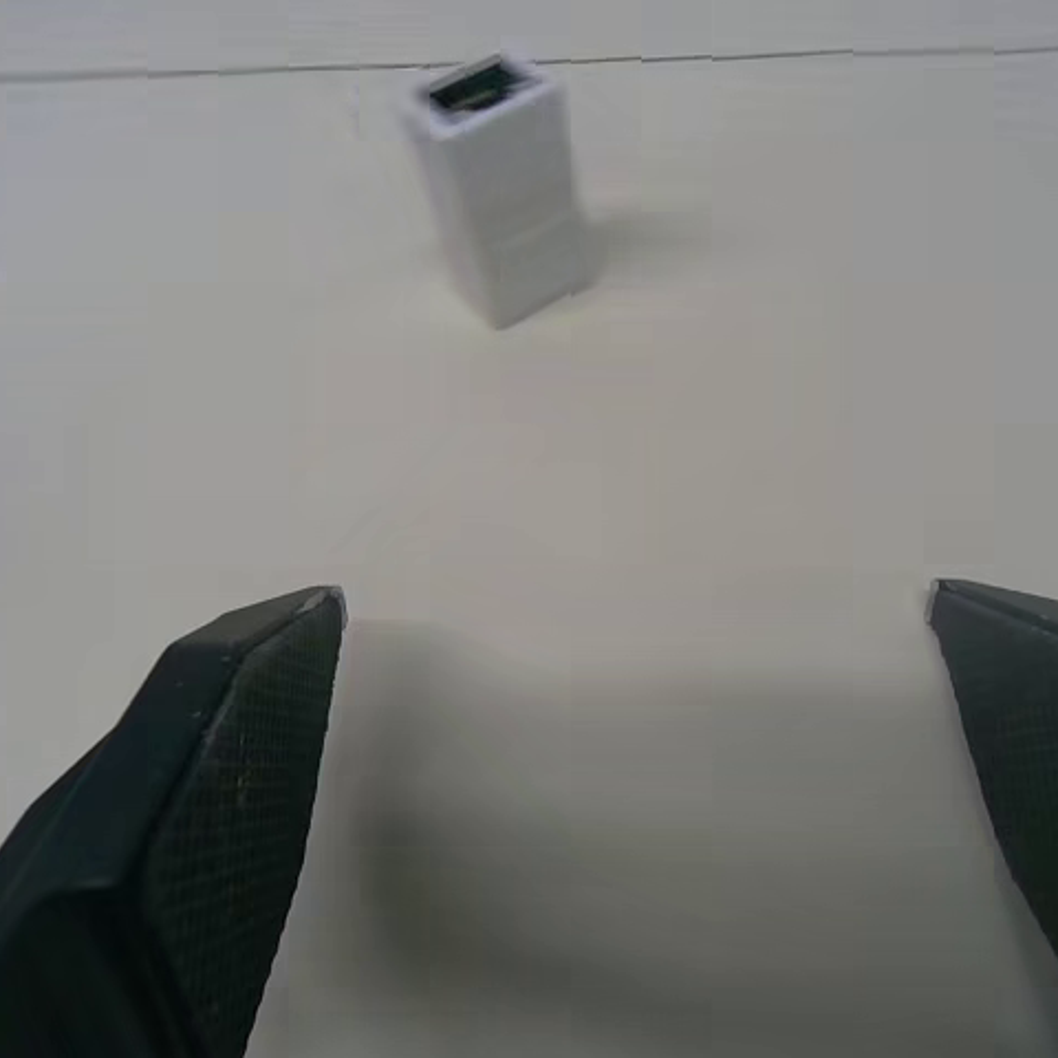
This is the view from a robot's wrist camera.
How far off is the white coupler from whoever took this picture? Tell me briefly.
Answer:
119 mm.
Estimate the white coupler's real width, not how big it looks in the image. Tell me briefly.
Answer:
Close to 21 mm.
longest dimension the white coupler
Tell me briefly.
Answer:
Probably 37 mm.
